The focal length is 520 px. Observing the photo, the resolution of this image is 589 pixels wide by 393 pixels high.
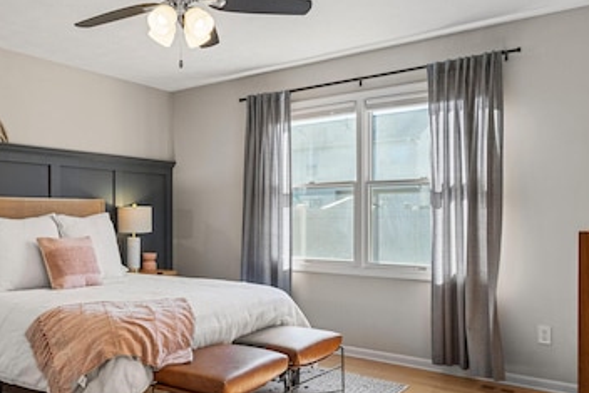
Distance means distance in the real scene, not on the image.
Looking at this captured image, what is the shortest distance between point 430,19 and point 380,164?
1.17 meters

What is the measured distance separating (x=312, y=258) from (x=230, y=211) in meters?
1.01

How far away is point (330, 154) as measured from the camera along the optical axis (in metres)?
4.67

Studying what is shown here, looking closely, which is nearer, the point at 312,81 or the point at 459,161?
the point at 459,161

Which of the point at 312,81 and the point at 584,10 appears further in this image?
the point at 312,81

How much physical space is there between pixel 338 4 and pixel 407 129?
50.2 inches

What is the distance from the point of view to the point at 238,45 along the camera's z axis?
4222 millimetres

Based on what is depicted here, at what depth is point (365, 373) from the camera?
390 centimetres

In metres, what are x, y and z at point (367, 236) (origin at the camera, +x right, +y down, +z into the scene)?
(0.59, 0.34, 4.44)

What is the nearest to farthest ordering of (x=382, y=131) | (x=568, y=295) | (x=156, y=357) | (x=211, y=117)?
(x=156, y=357), (x=568, y=295), (x=382, y=131), (x=211, y=117)

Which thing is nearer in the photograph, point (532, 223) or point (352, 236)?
point (532, 223)

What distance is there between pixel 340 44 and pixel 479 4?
42.3 inches

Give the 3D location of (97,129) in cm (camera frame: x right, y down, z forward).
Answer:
(-188, -63, 484)

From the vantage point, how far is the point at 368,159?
14.7 feet

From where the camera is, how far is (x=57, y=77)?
4.49m

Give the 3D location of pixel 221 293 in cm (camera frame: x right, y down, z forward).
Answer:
(-47, 62, 327)

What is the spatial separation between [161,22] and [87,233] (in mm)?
2117

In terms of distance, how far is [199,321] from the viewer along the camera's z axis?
281 cm

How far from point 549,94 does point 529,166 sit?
19.1 inches

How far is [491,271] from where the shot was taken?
3754 millimetres

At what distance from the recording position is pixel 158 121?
549 centimetres

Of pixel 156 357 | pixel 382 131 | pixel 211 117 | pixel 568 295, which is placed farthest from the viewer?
pixel 211 117

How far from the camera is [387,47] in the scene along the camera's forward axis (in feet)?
14.4
